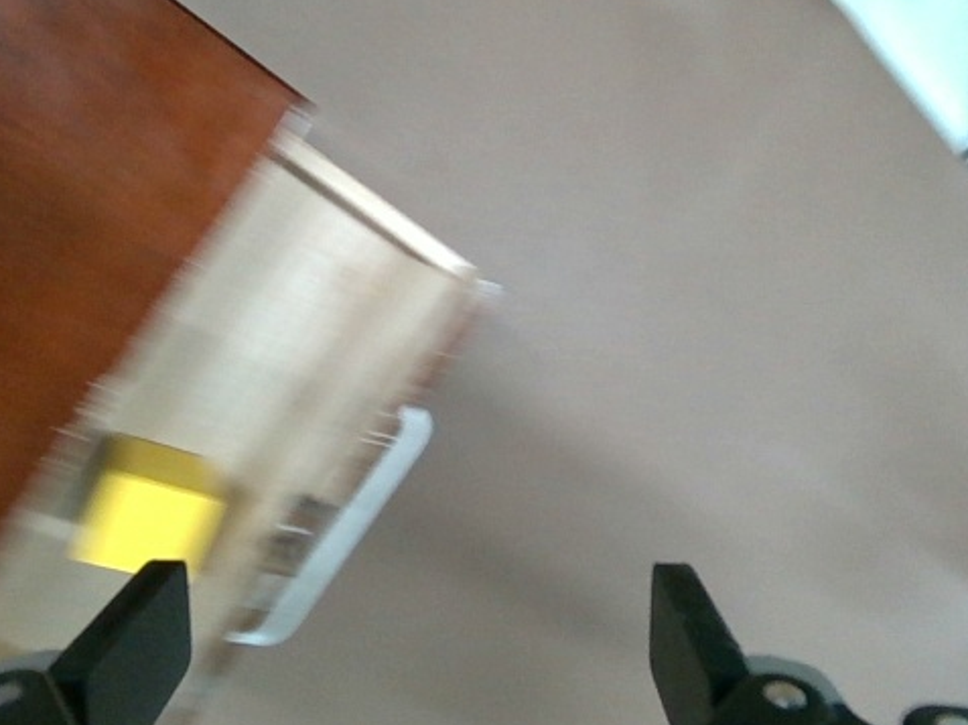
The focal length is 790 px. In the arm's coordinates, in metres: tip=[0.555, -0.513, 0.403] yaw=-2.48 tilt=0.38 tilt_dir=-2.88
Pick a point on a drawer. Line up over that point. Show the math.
Drawer: pixel (289, 350)
Going straight down, the gripper lands at: (244, 273)
Offset right in the picture ≈ 0.027 m
Offset up in the picture ≈ -0.059 m
Picture right, in the arm's axes = (cos(yaw), sin(yaw)) = (cos(-2.48), sin(-2.48)) = (-0.789, -0.614)
Picture up, in the arm's axes = (-sin(yaw), cos(yaw)) = (0.614, -0.789)
Move = offset right × picture right + offset up × picture up = 0.027 × (-0.789, -0.614) + (-0.059) × (0.614, -0.789) = (-0.058, 0.030) m
Target = tip + move = (0.555, -0.513) + (-0.058, 0.030) = (0.497, -0.483) m
Length of the move = √((-0.058)² + 0.030²) = 0.065 m
Lined up before moving (within 0.02 m)? 0.065 ≥ 0.02, so no
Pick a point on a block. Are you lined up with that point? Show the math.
Block: pixel (147, 500)
Going straight down, the gripper lands at: (244, 273)
Offset right in the picture ≈ -0.069 m
Offset up in the picture ≈ -0.086 m
Picture right, in the arm's axes = (cos(yaw), sin(yaw)) = (cos(-2.48), sin(-2.48)) = (-0.789, -0.614)
Picture up, in the arm's axes = (-sin(yaw), cos(yaw)) = (0.614, -0.789)
Move = offset right × picture right + offset up × picture up = -0.069 × (-0.789, -0.614) + (-0.086) × (0.614, -0.789) = (0.002, 0.110) m
Target = tip + move = (0.555, -0.513) + (0.002, 0.110) = (0.557, -0.403) m
Length of the move = √(0.002² + 0.110²) = 0.110 m
Lined up (within 0.02 m)? 0.110 ≥ 0.02, so no
